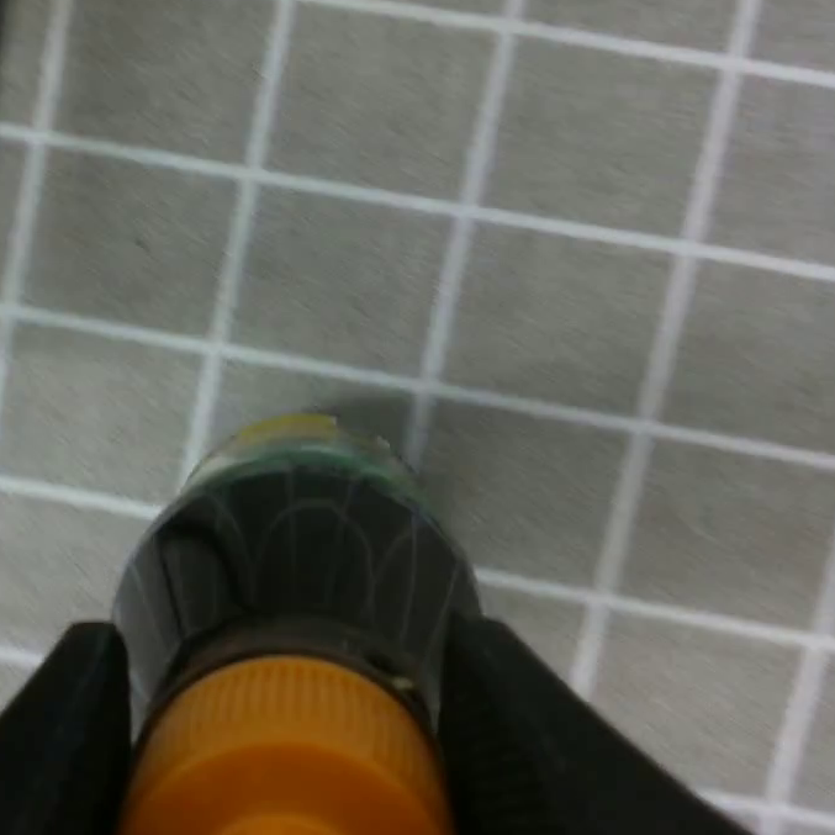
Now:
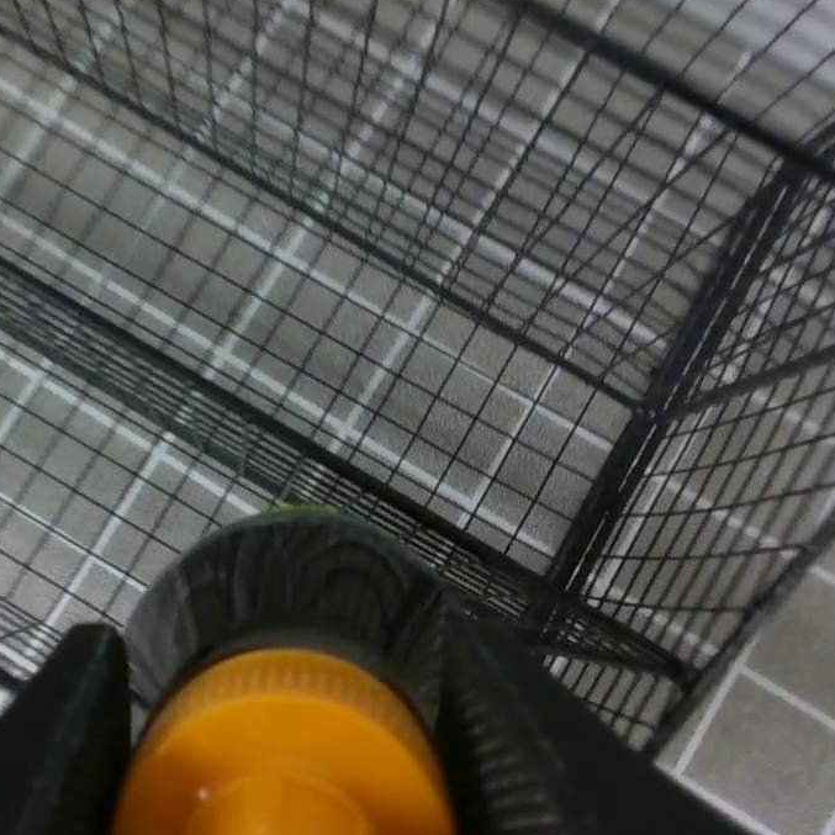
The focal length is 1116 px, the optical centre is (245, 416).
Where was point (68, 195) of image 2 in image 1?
out of view
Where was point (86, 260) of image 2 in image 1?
out of view
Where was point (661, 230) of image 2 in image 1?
out of view
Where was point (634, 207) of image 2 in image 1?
out of view
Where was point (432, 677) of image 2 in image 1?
on the gripper
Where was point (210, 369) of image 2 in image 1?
out of view
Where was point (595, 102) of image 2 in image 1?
out of view
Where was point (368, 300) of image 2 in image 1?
out of view
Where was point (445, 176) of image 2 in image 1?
out of view
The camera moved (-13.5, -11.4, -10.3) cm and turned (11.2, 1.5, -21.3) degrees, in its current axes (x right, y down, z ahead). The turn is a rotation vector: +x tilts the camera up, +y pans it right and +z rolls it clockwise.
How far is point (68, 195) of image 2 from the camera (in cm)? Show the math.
Same point in image 1: out of view, so can't triangulate
Depth by eye ≈ 40.0 cm
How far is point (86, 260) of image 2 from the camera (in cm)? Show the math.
Same point in image 1: out of view, so can't triangulate
Depth by eye ≈ 39.5 cm
